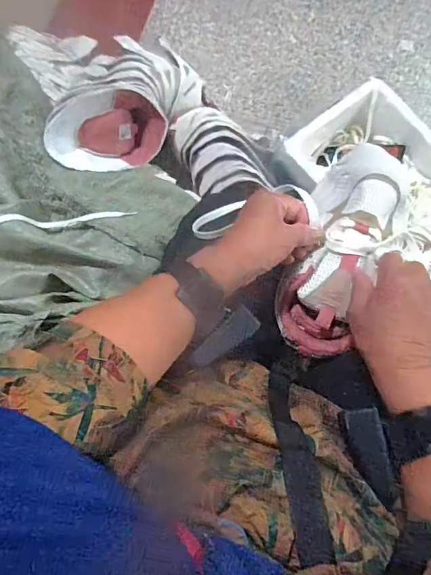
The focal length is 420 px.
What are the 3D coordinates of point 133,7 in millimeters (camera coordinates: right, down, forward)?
(-209, -717, 1078)

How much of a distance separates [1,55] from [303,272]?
30.59 inches

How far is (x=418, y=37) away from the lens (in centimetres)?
107.4

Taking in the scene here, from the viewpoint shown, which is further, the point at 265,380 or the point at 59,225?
the point at 59,225

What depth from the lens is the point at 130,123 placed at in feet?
2.583

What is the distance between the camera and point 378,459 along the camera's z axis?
13.55 inches

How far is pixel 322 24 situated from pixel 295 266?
0.919 m

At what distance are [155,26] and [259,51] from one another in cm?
26.4

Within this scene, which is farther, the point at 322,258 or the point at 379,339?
the point at 322,258

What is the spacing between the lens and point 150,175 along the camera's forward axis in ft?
2.642

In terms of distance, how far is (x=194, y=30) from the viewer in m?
1.048

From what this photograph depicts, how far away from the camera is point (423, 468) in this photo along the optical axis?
1.080ft

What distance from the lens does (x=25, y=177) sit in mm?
668

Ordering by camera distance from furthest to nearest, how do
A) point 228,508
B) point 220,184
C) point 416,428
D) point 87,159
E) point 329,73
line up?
point 329,73
point 220,184
point 87,159
point 416,428
point 228,508

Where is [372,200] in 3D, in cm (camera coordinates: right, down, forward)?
(16.6, -9.2, 44.4)

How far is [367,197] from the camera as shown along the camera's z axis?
0.445 metres

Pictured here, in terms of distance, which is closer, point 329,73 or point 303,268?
point 303,268

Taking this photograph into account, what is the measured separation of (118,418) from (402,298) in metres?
0.254

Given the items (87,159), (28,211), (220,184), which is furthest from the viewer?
(220,184)

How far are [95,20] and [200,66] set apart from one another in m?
0.289

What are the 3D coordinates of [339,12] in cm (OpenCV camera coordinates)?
(31.8, -70.7, 108.3)

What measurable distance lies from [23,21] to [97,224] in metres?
0.887

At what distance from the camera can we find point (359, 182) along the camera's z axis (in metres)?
0.450
